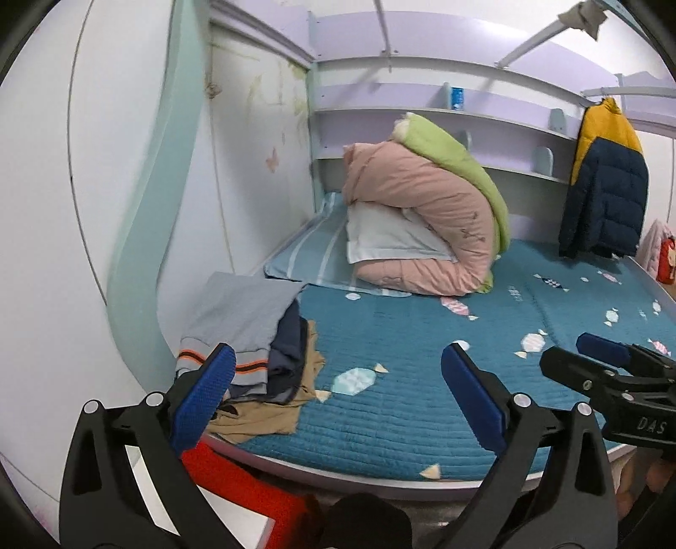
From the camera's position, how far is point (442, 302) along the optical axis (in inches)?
29.78

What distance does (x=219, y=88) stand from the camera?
0.507 m

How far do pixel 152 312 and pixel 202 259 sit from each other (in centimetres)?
21.3

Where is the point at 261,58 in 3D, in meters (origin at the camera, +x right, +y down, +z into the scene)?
(-0.254, -0.722, 0.628)

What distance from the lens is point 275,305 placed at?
47.8 cm

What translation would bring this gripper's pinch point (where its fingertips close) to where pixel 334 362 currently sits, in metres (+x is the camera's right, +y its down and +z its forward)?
(-0.006, 0.167, 0.440)

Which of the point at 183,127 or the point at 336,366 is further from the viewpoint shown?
the point at 336,366

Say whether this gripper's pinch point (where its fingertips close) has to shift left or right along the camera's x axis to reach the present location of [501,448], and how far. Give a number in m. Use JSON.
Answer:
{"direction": "right", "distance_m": 0.051}

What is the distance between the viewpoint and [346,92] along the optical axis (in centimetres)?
105.5

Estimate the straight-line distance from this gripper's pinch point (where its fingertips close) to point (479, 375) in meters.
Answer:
0.073

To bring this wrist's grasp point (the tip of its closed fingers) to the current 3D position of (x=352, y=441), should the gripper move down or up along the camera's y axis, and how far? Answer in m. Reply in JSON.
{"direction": "down", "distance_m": 0.264}

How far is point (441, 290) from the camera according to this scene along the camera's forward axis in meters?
0.752

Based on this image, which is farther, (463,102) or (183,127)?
(463,102)

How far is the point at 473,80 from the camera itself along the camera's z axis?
0.877m

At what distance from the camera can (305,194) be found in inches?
46.68

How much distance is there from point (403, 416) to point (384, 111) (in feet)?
3.966

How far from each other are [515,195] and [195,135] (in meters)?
1.387

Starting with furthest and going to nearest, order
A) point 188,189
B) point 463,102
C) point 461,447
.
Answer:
1. point 463,102
2. point 188,189
3. point 461,447

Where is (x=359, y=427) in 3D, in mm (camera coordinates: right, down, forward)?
(41, 283, 419)

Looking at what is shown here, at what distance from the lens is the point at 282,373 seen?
1.332ft

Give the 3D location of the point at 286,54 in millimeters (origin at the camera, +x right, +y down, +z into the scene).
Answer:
(-199, -853, 733)

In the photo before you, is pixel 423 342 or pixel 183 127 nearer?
pixel 183 127

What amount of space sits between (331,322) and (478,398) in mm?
631

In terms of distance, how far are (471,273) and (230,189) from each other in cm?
74.2

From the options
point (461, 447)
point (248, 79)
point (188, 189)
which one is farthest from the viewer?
point (248, 79)

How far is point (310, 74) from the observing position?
3.240 ft

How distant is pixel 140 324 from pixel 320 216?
1.039 m
